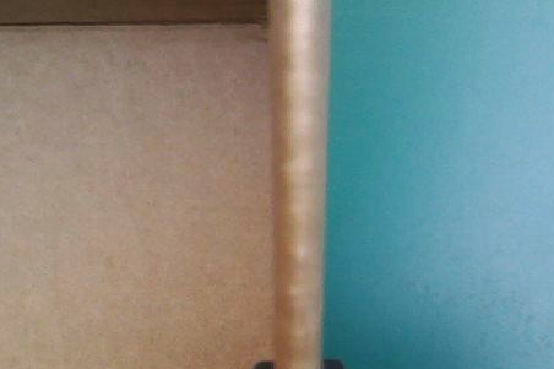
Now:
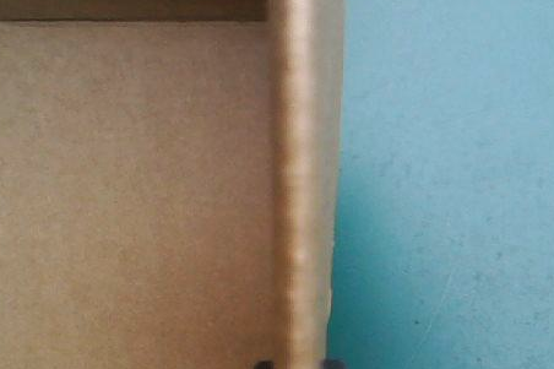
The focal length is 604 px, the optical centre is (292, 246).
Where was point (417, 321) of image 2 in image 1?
out of view
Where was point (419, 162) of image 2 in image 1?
[438, 285]
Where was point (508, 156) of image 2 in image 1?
[508, 293]
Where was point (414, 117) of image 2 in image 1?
[441, 251]
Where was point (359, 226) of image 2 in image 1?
[383, 325]
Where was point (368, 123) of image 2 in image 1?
[405, 249]
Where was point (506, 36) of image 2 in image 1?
[522, 202]
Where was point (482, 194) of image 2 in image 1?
[482, 319]
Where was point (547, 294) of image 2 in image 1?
out of view
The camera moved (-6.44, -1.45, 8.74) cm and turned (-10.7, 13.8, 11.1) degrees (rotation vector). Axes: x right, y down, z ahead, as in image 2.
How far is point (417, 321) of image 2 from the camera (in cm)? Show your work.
In image 1: out of view, so can't triangulate
Estimated depth: about 27.8 cm
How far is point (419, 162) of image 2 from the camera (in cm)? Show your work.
In image 1: (438, 285)
Lens distortion: small
With the camera's turn undone = (438, 285) rotated by (10.7, -13.8, -11.1) degrees = (285, 158)
Disparity in x = 285 - 419 = -134 px
Pixels from centre = 285 - 292 = -7 px
Depth = (focal length * move right - pixels from centre * move ahead) / disparity = (604 * (-6.44) - (-7) * 8.74) / (-134) = (-3889.76 - (-61.18)) / (-134) = -3828.58 / (-134) = 28.6 cm
